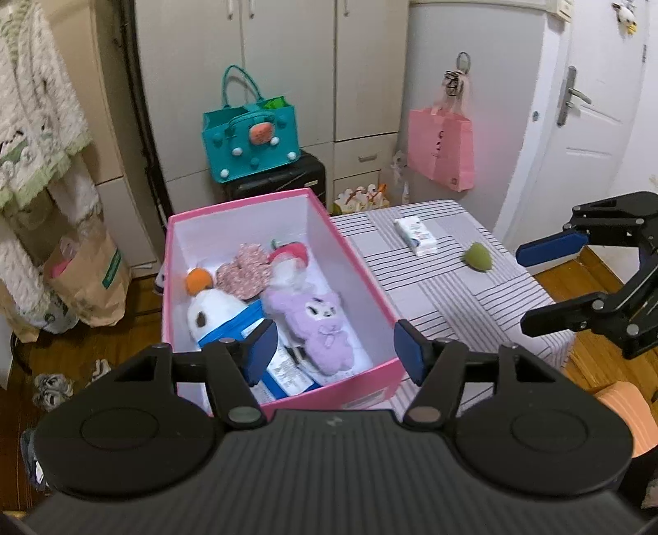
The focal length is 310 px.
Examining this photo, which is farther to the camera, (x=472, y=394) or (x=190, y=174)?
(x=190, y=174)

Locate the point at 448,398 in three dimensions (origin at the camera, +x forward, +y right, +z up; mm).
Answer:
(66, 28, -35)

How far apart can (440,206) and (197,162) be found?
84.6 centimetres

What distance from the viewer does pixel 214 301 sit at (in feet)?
1.043

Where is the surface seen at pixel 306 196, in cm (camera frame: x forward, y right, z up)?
(43.7, -3.7, 8.2)

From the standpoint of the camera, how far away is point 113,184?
3.189 ft

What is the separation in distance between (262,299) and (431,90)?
113.5cm

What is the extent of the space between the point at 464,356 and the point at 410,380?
0.270 meters

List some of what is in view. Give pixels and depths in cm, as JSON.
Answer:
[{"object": "striped bench", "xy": [444, 288], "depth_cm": 44.4}, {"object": "pink box", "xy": [370, 288], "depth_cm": 30.4}, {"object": "purple plush", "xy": [317, 325], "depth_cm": 33.4}, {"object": "blue packet", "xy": [284, 366], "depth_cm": 30.5}, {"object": "white plush", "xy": [214, 313], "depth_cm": 31.0}, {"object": "white tissue pack", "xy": [415, 236], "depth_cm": 50.6}]

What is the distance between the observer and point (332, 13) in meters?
0.868

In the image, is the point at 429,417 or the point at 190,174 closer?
the point at 429,417

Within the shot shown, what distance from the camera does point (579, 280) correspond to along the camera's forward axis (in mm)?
1334

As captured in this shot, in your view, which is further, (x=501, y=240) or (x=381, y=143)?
(x=381, y=143)

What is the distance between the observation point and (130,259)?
119.8 centimetres

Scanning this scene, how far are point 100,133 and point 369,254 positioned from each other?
107.0cm

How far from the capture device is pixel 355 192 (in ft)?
4.757

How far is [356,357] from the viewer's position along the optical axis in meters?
0.348

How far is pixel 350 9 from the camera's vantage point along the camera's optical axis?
88.2 centimetres
